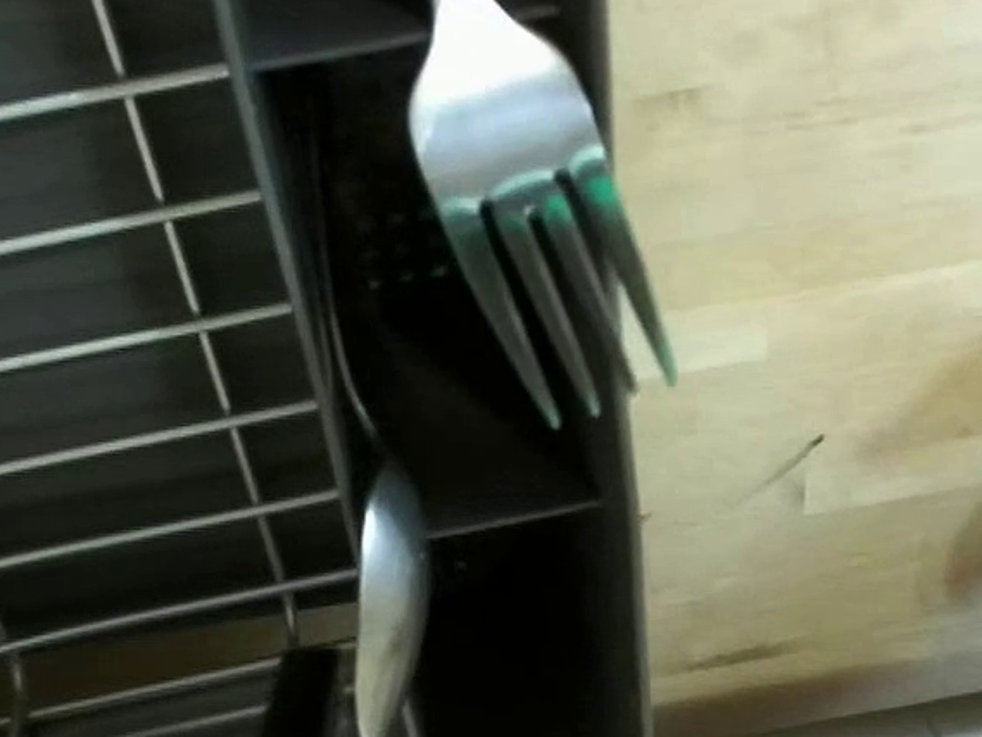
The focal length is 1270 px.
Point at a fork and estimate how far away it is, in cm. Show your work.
Pixel: (509, 149)
Edges: (433, 200), (601, 137)
Size in pixels = √((601 - 433)² + (200 - 137)²) = 179 px
Actual size ≈ 2.7 cm
Distance from the camera = focal length · actual size / size in pixels = 1270 · 2.7 / 179 = 19.2 cm
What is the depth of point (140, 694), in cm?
39.3
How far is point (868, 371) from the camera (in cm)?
42.3
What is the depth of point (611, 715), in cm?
29.5
